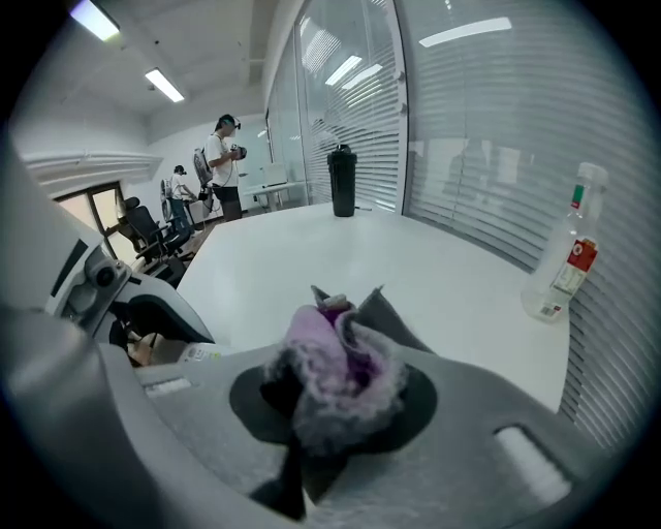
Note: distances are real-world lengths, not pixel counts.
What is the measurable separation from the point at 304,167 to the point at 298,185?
0.353 meters

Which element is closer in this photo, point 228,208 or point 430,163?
point 430,163

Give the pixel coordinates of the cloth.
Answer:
[334,362]

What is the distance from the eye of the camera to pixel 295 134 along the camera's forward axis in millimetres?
1157

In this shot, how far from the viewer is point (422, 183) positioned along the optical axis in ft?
1.258

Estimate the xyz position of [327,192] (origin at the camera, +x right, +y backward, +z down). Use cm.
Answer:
(-3.2, -99.7, -45.5)

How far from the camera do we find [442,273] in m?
0.218

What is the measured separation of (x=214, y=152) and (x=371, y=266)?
74.14 inches

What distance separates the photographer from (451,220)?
343mm

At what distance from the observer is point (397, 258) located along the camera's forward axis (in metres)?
0.259

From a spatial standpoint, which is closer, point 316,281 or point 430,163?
point 316,281

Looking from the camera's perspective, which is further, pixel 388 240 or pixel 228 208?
pixel 228 208

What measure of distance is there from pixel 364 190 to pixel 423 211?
0.289 metres

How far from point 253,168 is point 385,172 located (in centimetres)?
358.1

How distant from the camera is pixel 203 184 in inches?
51.78

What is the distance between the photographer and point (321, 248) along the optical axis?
304 millimetres

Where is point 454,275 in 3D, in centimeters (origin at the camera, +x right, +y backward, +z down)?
(19.4, -21.1, 2.3)

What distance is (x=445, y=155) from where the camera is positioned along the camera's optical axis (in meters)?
0.292
